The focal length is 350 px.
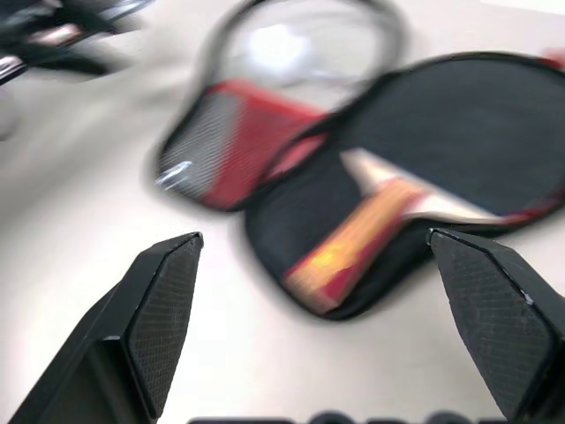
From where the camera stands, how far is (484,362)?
0.08 m

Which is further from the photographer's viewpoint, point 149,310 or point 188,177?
point 188,177

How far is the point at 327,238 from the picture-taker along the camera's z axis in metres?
0.21

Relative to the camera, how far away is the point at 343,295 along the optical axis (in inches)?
7.31

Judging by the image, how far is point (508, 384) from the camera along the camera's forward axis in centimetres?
6.9

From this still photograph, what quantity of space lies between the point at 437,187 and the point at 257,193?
0.383ft

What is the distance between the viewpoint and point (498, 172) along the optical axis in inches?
8.60

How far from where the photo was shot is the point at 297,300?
197 millimetres

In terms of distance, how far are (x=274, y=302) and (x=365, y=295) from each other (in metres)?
0.06

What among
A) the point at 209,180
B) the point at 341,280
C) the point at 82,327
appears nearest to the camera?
the point at 82,327

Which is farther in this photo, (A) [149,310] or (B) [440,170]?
(B) [440,170]

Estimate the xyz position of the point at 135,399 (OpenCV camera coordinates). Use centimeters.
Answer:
(-2.7, 3.6, 6.6)

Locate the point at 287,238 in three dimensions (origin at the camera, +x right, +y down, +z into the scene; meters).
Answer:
(0.006, 0.016, 0.216)

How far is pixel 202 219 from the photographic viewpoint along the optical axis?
0.884 feet

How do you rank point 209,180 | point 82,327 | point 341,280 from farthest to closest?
point 209,180, point 341,280, point 82,327

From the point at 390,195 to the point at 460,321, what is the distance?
0.431 feet

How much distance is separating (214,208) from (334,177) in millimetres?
87

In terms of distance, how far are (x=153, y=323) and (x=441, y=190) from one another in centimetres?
19.5

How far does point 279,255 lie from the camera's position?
21.1 cm

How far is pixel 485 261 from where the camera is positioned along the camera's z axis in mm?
78

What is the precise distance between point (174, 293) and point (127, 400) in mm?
23

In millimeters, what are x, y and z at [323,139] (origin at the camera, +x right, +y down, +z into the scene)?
(33, -54, 258)

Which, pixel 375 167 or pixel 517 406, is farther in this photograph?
pixel 375 167
